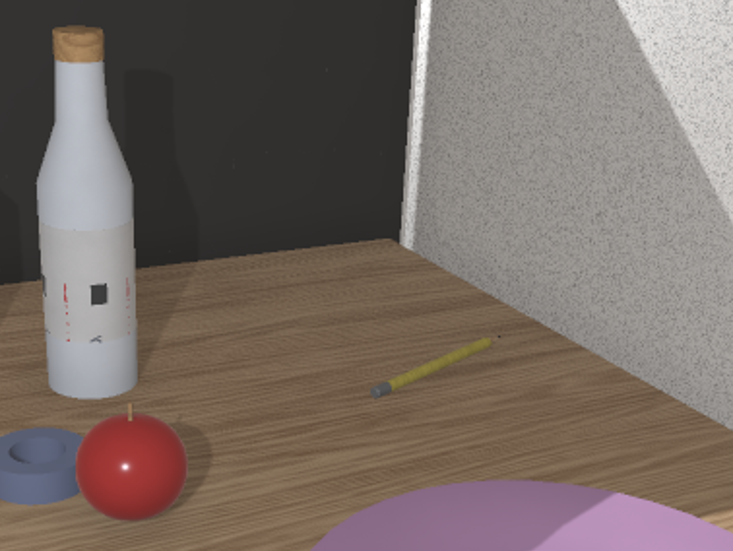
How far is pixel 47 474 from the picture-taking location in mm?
637

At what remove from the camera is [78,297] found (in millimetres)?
750

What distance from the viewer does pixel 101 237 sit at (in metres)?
0.741

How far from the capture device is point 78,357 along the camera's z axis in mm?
763

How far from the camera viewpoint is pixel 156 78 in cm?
98.3

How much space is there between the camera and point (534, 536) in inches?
24.67

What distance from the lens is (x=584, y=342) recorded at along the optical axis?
0.952 m

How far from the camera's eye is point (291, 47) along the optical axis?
1.035m
